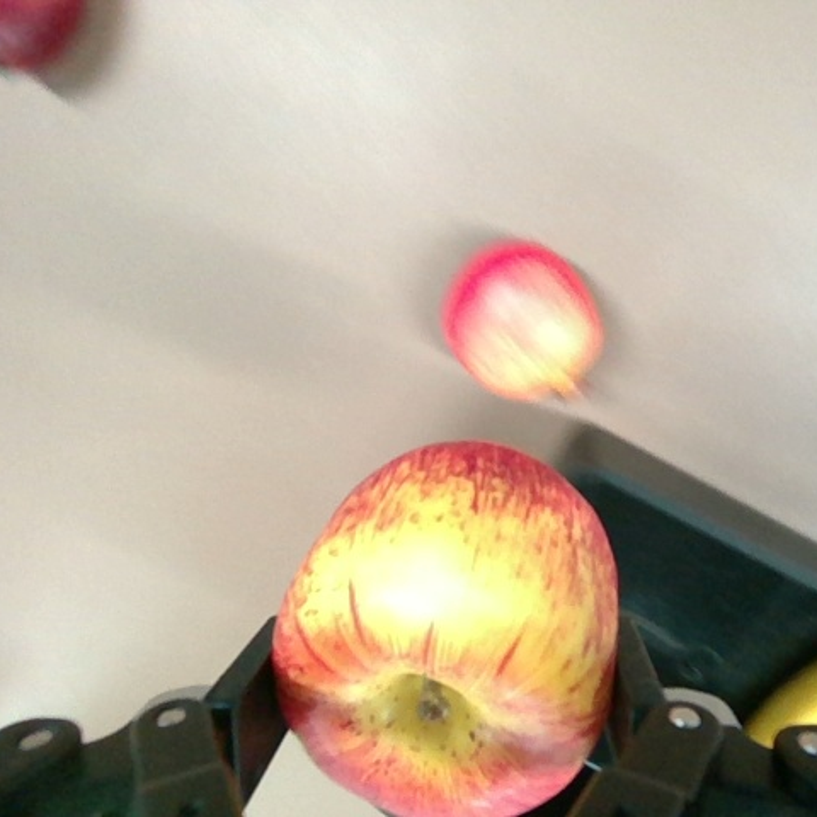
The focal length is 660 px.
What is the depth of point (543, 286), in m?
0.308
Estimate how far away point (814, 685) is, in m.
0.403
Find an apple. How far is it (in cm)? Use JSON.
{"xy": [445, 634], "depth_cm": 11.1}
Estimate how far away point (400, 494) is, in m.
0.128
